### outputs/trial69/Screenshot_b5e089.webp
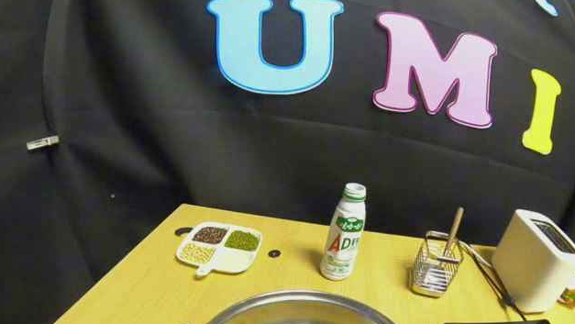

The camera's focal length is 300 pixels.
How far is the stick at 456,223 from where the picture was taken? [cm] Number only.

53.0

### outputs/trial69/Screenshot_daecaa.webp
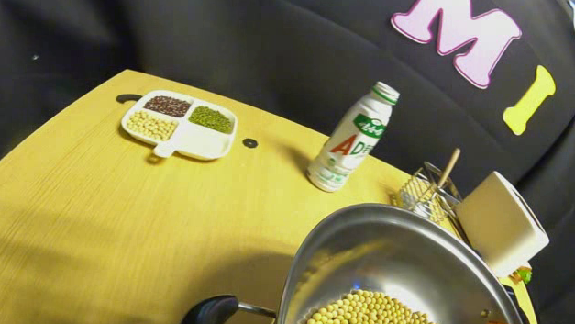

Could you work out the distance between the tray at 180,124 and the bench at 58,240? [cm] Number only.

26.0

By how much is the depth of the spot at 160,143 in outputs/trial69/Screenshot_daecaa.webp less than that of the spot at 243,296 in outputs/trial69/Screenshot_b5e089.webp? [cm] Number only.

10.3

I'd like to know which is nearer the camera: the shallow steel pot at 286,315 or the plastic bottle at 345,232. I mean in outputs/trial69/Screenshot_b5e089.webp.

shallow steel pot

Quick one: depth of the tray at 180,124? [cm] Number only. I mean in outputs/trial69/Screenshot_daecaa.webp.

40.8

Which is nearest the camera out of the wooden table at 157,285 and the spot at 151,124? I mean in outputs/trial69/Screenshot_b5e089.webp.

wooden table at 157,285

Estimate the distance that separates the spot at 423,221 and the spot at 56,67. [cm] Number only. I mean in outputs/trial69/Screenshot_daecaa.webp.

73.2

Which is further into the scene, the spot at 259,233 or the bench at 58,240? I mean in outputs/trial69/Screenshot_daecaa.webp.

spot at 259,233

